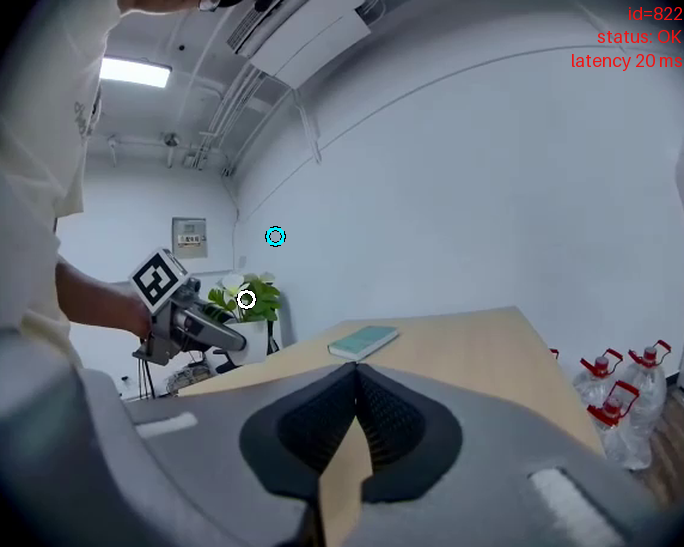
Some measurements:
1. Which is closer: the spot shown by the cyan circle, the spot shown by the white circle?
The spot shown by the white circle is the nearer one.
